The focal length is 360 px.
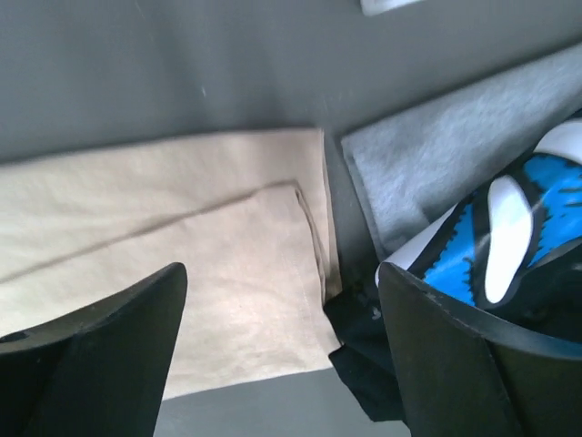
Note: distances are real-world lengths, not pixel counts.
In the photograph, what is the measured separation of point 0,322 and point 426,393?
25.8cm

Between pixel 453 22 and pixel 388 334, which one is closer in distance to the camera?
pixel 388 334

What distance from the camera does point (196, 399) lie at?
0.264 metres

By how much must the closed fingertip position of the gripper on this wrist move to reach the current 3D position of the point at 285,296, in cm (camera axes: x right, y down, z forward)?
(0.0, 3.0, 8.9)

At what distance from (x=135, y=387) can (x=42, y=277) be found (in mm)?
162

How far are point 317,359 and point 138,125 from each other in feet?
0.642

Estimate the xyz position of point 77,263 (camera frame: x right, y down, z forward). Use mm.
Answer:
(-131, 26, 216)

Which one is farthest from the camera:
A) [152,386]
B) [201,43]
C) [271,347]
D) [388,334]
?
[271,347]

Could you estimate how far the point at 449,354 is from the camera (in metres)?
0.085

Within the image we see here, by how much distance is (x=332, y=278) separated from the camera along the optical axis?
0.236 metres

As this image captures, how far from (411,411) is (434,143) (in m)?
0.133

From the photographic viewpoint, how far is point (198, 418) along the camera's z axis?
0.886ft

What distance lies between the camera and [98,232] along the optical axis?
21.1 centimetres

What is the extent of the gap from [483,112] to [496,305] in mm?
110

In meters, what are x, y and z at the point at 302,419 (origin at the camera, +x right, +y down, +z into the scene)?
(0.009, 0.157, 0.281)

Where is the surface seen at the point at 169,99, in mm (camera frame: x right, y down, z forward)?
(-66, -66, 191)

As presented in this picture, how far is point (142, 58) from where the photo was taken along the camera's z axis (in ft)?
0.601

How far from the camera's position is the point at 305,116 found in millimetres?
201

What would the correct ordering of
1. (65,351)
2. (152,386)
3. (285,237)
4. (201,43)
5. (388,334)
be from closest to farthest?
(65,351) → (152,386) → (388,334) → (201,43) → (285,237)

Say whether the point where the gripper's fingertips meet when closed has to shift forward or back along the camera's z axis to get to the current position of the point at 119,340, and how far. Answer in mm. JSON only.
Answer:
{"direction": "back", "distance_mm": 60}

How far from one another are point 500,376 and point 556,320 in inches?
7.96

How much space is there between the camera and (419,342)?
10.3 centimetres

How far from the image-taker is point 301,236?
0.222 m

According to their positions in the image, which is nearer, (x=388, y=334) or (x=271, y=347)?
(x=388, y=334)

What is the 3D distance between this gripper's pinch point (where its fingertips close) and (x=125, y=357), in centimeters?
7.1

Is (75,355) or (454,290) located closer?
(75,355)

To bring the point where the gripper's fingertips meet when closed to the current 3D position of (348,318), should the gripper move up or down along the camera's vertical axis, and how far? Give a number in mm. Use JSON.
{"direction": "down", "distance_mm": 34}
